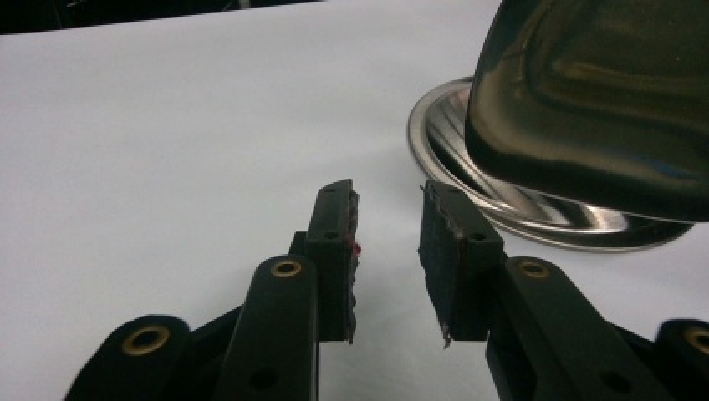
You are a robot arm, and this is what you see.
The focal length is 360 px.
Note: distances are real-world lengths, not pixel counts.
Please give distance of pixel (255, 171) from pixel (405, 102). That's roughly 10.5cm.
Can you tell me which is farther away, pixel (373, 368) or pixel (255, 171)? Pixel (255, 171) is deeper.
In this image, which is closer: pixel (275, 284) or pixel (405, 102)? Pixel (275, 284).
